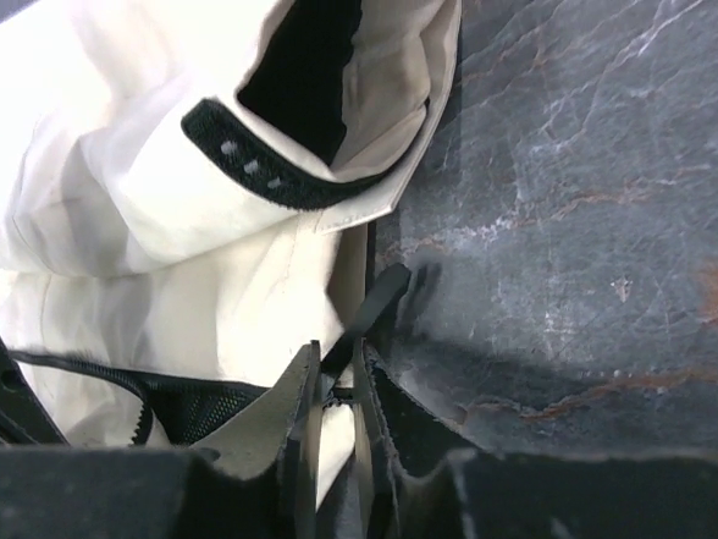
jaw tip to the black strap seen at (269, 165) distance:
6 cm
